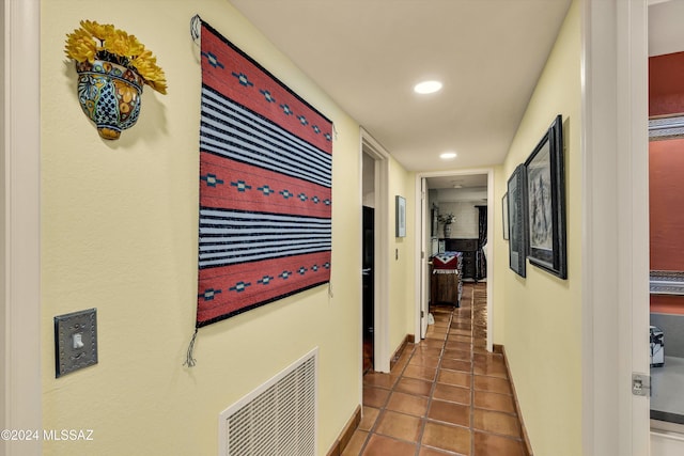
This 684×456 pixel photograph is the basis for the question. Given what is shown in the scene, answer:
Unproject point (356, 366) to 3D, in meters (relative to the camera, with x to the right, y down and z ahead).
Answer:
(0.11, 1.06, 2.47)

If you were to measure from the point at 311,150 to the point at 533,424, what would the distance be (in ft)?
6.73

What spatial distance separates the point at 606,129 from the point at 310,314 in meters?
1.46

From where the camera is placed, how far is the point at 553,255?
4.43ft

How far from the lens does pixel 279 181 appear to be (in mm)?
1424

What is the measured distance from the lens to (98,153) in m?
0.76

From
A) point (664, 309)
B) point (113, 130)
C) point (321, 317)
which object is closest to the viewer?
point (113, 130)

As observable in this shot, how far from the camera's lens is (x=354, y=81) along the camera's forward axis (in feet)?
5.77

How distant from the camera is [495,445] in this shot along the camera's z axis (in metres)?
2.16

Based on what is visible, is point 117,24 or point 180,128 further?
point 180,128

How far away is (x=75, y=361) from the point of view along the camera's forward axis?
28.0 inches

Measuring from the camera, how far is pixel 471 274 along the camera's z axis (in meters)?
9.22

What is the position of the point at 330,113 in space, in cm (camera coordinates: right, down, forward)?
(-7, -71, 201)

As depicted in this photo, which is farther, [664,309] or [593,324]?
[664,309]

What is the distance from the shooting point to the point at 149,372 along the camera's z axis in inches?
34.7

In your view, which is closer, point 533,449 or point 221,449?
point 221,449

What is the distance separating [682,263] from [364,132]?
2.01m

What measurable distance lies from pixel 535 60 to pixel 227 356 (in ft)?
6.11

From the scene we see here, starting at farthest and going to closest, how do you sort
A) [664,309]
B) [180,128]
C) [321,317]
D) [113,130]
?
[321,317]
[664,309]
[180,128]
[113,130]

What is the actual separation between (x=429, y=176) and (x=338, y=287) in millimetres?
2656

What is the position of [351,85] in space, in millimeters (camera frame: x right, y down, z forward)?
(51, -800, 1814)

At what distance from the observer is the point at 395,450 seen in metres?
2.12

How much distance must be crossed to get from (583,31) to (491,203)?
3104 millimetres
